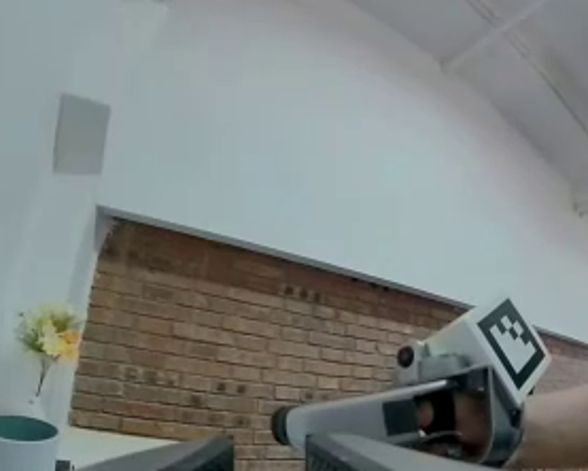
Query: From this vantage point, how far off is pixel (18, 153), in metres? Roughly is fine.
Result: 0.56 metres
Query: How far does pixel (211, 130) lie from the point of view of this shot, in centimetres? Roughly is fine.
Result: 108 centimetres
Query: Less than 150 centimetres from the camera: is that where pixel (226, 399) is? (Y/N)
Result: Y
